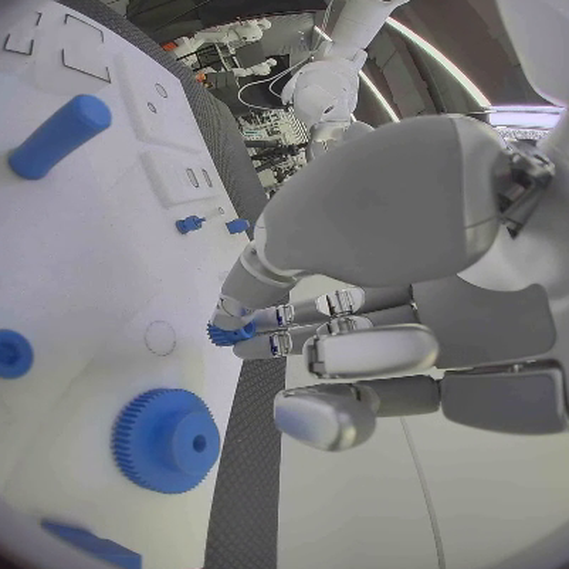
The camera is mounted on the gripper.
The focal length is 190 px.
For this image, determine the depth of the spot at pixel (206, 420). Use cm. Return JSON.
{"value_cm": 9.4}

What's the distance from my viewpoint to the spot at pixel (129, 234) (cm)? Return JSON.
{"value_cm": 11.0}

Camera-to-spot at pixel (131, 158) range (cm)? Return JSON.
{"value_cm": 11.5}

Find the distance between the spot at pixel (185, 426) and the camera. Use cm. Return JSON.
{"value_cm": 7.9}

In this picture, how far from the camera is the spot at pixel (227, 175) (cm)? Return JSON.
{"value_cm": 32.6}

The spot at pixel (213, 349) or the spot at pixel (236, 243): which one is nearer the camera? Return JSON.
{"value": "spot at pixel (213, 349)"}

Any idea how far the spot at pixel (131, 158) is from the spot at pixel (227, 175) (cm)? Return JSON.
{"value_cm": 23.8}

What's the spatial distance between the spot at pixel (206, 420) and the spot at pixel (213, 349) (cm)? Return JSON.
{"value_cm": 7.3}

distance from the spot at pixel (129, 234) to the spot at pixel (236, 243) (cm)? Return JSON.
{"value_cm": 16.9}

